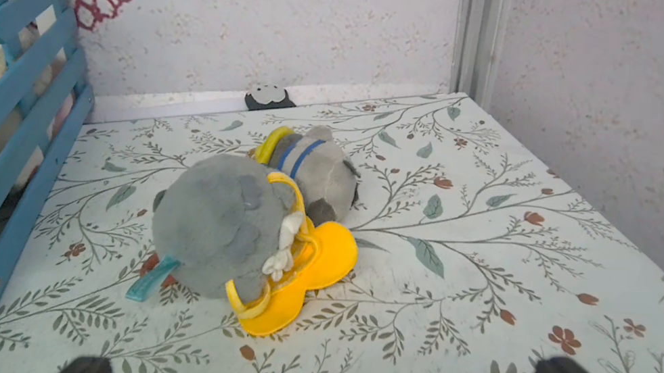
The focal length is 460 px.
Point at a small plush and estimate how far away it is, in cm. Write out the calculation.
Pixel: (307, 156)
Endpoints: (278, 128), (350, 207)
Size in pixels = √((350 - 278)² + (207 - 128)²) = 107 px
Real size ≈ 8.1 cm
Depth = focal length × real size / size in pixels = 460 × 8.1 / 107 = 34.8 cm
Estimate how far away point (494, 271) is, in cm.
30.6
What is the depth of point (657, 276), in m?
0.305
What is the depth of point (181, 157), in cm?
42.0
